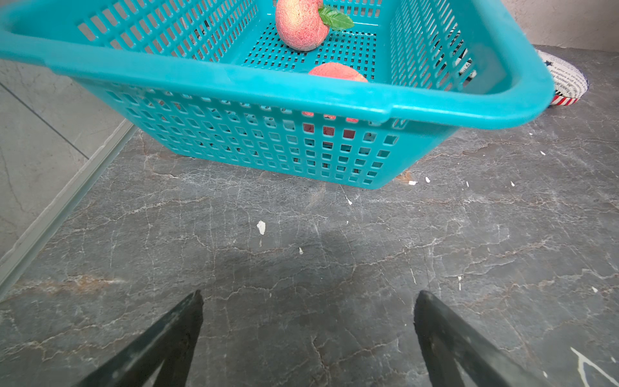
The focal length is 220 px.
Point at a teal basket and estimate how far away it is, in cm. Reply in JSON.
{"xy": [192, 66], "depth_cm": 8.4}
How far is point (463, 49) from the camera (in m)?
0.124
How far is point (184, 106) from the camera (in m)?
0.121
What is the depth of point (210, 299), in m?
0.137
